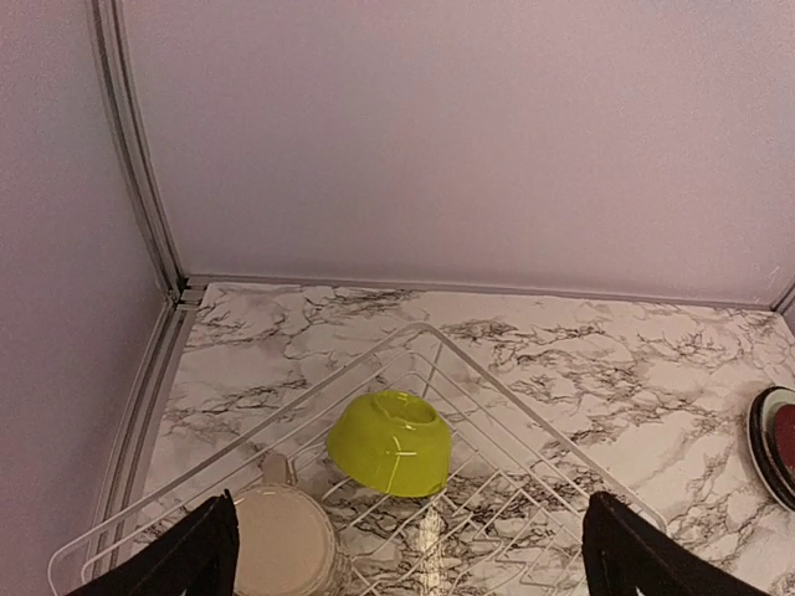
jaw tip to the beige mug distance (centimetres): 15.3
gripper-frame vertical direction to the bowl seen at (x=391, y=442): down
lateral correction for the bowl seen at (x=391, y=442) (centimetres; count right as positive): -1.2
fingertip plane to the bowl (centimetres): 17.7
